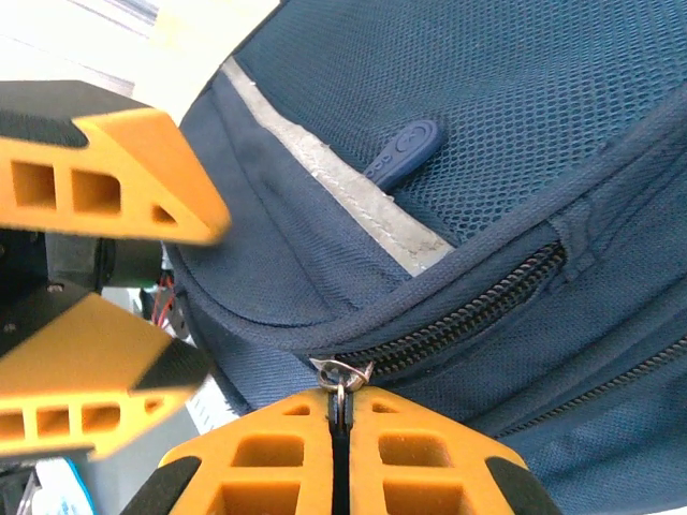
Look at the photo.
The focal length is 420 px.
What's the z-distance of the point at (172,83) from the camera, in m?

Approx. 0.515 m

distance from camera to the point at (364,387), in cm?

Approx. 8.9 cm

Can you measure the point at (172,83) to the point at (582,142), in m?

Approx. 0.532 m

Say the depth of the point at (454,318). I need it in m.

Approx. 0.092 m

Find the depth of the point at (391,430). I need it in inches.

Approx. 2.8 in

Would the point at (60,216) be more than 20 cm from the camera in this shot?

No

